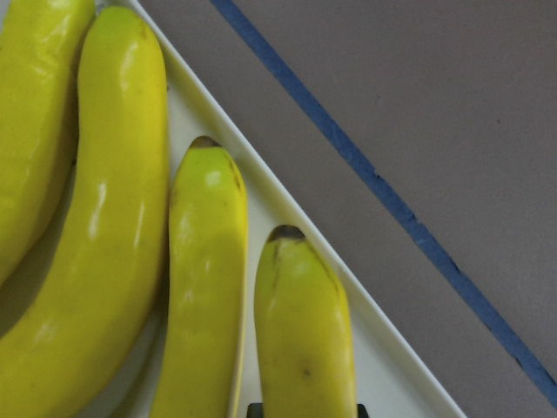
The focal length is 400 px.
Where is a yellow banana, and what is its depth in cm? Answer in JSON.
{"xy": [207, 196], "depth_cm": 15.7}
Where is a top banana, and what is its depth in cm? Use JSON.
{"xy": [43, 32], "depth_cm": 17.0}
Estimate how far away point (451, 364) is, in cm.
21.0
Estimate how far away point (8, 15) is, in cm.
16.9
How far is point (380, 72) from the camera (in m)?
0.235
